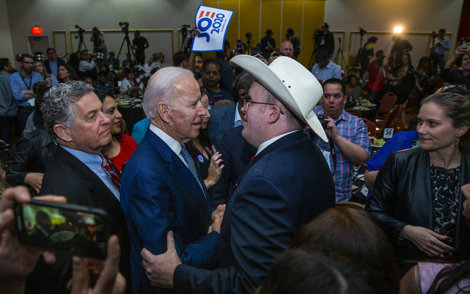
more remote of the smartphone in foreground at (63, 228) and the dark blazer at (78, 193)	the dark blazer
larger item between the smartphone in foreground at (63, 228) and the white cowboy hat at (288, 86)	the white cowboy hat
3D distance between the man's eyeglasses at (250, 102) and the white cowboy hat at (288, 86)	14 centimetres
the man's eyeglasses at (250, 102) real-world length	14 centimetres
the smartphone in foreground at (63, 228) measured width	9 centimetres
